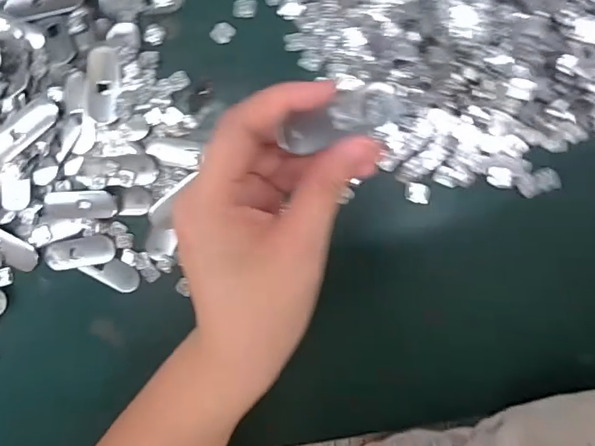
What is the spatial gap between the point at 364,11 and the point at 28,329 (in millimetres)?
303

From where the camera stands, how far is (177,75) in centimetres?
27.8

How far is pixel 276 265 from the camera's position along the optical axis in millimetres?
196

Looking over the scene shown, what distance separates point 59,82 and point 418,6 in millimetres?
220

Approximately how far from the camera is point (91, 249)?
303mm

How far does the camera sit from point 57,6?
0.265m

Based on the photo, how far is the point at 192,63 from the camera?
0.910 feet

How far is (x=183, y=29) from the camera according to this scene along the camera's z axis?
27.2 centimetres

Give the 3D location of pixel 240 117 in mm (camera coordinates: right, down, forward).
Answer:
(-23, -42, 183)

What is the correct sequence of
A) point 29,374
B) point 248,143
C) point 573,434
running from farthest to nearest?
point 29,374
point 573,434
point 248,143

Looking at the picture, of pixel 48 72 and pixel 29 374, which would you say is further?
pixel 29 374

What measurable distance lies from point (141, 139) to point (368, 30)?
0.493 feet

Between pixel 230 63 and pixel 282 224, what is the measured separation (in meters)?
0.132

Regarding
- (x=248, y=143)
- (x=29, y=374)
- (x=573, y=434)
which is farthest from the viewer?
(x=29, y=374)

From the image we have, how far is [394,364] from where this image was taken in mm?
430

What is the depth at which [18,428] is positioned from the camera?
34.1cm

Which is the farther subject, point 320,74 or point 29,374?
point 29,374

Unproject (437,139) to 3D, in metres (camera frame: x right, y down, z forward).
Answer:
(0.079, -0.051, 0.286)

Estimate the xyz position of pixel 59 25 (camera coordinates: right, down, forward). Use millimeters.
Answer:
(-148, -123, 267)

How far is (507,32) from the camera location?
261 mm

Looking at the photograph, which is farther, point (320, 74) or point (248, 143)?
point (320, 74)

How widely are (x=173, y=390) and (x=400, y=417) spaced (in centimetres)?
24.1

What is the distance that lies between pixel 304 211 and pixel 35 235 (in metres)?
0.202
